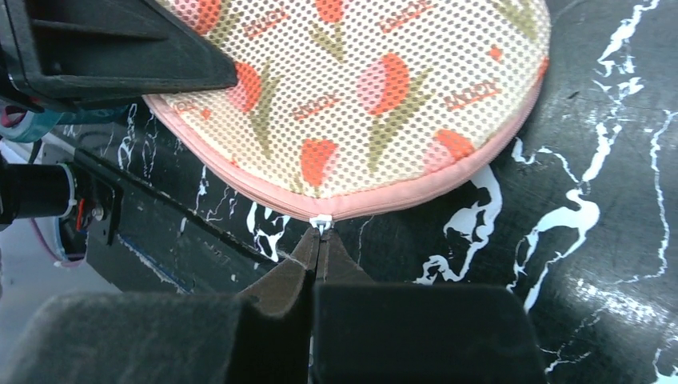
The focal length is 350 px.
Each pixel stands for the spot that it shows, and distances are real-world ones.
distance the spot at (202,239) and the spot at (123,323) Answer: 0.292 m
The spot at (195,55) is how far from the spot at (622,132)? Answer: 0.195 m
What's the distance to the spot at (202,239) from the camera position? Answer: 0.304 m
